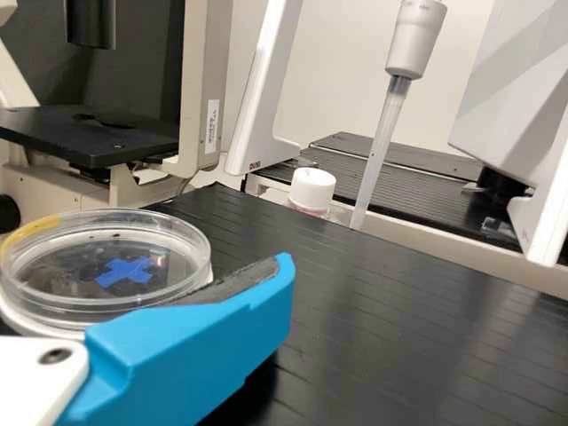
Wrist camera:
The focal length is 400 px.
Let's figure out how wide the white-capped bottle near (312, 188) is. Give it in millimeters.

39 millimetres

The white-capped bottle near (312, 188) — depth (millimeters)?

345 millimetres

